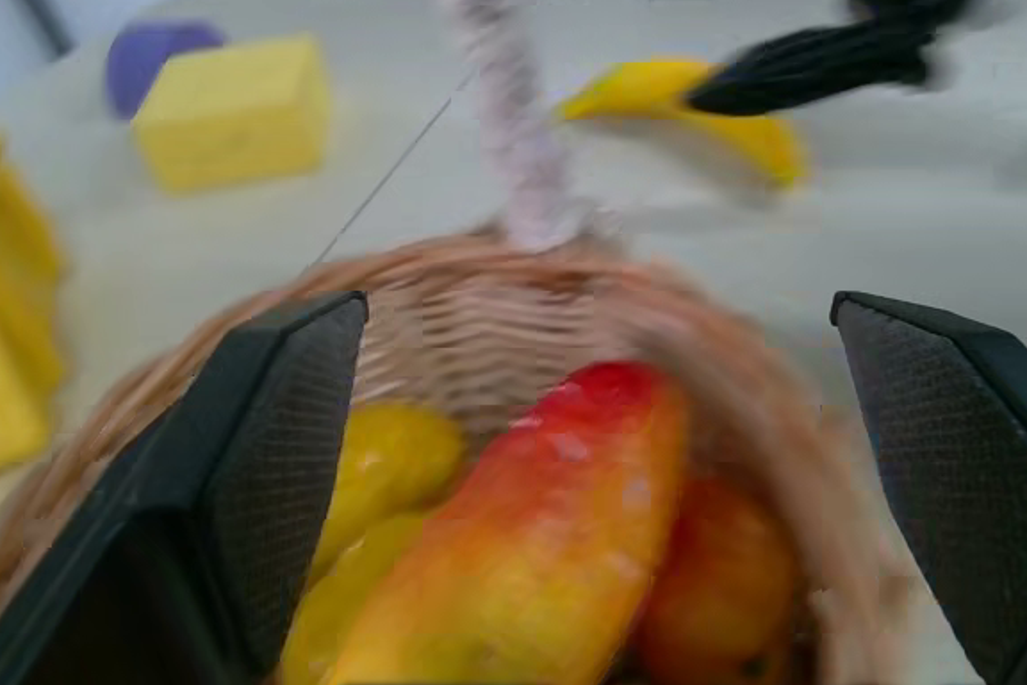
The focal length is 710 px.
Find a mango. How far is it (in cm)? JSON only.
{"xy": [519, 591], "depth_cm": 14.0}
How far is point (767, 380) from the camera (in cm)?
16.0
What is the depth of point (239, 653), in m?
0.066
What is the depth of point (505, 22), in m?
0.154
